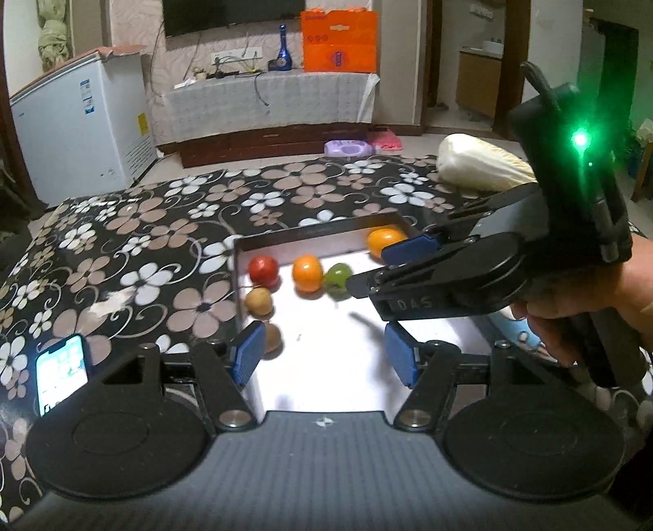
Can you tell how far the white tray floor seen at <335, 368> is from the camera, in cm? ~22.2 cm
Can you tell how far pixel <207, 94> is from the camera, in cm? ~144.3 cm
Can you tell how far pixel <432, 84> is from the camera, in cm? ~291.0 cm
